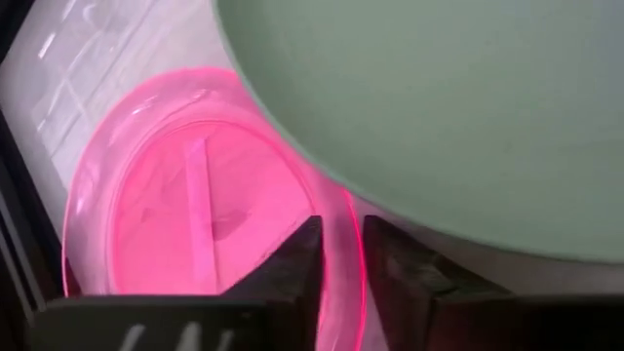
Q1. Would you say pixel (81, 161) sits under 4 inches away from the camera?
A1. No

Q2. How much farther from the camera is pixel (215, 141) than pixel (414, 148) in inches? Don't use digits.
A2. One inch

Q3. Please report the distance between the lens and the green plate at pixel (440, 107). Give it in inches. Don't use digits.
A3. Four inches

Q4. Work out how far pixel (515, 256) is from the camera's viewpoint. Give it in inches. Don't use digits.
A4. Four inches

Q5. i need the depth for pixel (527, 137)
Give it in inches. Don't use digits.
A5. Four inches

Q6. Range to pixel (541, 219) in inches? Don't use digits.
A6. Four inches

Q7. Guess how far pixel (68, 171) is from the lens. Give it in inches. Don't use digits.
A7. Seven inches

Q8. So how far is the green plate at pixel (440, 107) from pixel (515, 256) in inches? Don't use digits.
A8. Two inches

